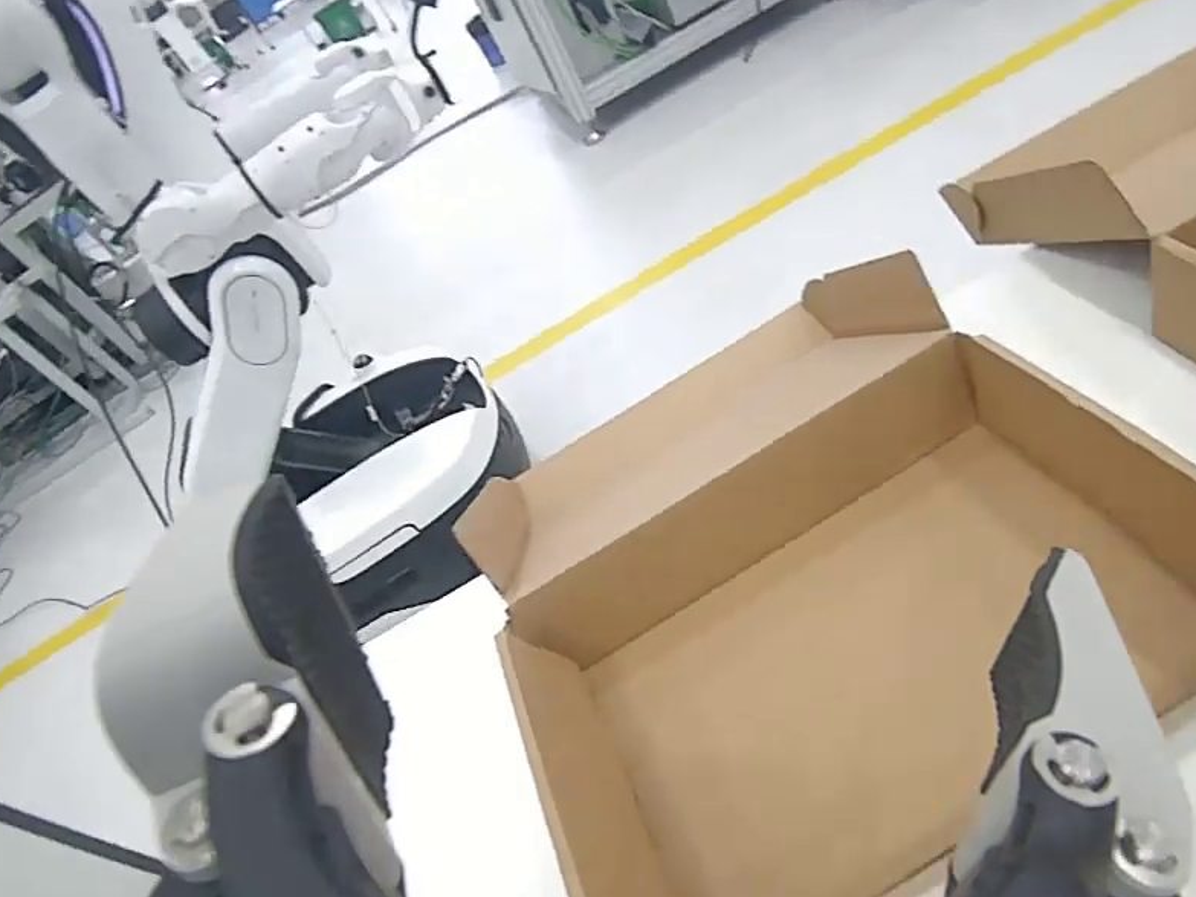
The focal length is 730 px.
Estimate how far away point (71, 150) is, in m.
0.888
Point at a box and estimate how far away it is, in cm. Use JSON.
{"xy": [766, 589], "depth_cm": 44.1}
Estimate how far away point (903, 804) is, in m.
0.332
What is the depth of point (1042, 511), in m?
0.396
